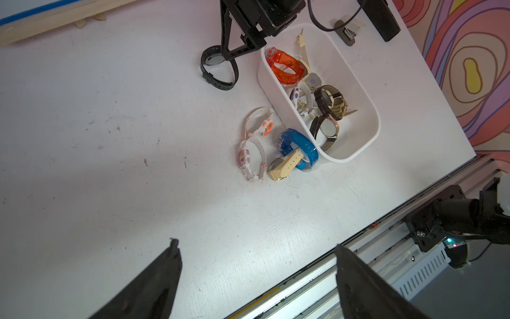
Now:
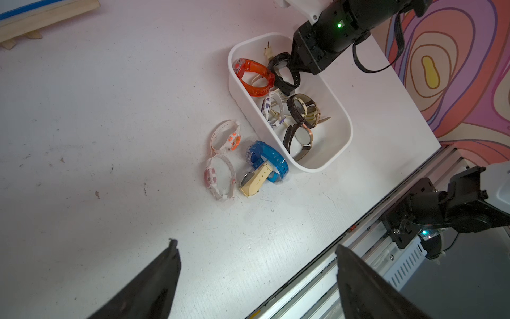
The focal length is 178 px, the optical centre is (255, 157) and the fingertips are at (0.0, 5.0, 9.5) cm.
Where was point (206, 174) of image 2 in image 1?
[240, 155]
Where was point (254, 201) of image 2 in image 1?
[281, 186]
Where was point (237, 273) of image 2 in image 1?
[262, 249]
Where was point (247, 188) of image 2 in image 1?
[277, 172]
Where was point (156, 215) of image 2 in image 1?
[193, 187]
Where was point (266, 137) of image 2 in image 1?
[294, 126]
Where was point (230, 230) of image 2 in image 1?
[258, 209]
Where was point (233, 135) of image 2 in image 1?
[267, 121]
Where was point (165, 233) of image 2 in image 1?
[200, 203]
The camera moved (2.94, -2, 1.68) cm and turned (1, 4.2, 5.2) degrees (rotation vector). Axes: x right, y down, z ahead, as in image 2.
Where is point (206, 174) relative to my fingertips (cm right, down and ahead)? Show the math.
Match in image 1: (240, 155)
Lens distortion: small
Without the rotation = (240, 155) rotated by (-1, -4.2, -5.2) degrees = (227, 160)
Disparity in x = 227 - 206 = 21 px
Pixels from centre = 227 - 255 = -28 px
Depth = (focal length * move right - pixels from centre * move ahead) / disparity = (178 * 2.94 - (-28) * 1.68) / 21 = (523.32 - (-47.04)) / 21 = 570.36 / 21 = 27.2 cm
Right of the camera = (x - centre x) * depth / focal length = (206 - 255) * 27.2 / 178 = -7.5 cm
Down from the camera = (y - centre y) * depth / focal length = (174 - 157) * 27.2 / 178 = 2.6 cm
From the fingertips = (right, down, depth) - fingertips = (-7.5, 2.6, 27.2) - (0.0, 5.0, 9.5) = (-7.5, -2.4, 17.7) cm
Between the fingers? no
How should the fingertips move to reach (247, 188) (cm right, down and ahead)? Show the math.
Match in image 1: (277, 172)
Lens distortion: small
Without the rotation = (277, 172) rotated by (-1, -4.2, -5.2) degrees = (265, 174)
Disparity in x = 265 - 247 = 18 px
Pixels from centre = 265 - 255 = 10 px
Depth = (focal length * move right - pixels from centre * move ahead) / disparity = (178 * 2.94 - 10 * 1.68) / 18 = (523.32 - 16.8) / 18 = 506.52 / 18 = 28.1 cm
Right of the camera ~ -1.3 cm
Down from the camera ~ 4.6 cm
From the fingertips = (right, down, depth) - fingertips = (-1.3, 4.6, 28.1) - (0.0, 5.0, 9.5) = (-1.3, -0.4, 18.6) cm
Between the fingers? no
